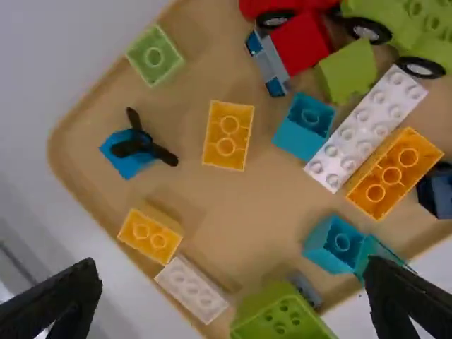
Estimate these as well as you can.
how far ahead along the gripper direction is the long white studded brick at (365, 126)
~5.0 inches

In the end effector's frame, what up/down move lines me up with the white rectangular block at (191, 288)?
5.2 inches down

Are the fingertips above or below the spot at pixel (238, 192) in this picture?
below

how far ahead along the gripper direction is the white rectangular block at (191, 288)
~4.2 inches

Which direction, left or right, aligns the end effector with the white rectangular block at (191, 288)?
left

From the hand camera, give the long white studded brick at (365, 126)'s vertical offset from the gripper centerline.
0.5 inches up

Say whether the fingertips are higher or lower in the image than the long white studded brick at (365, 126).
lower

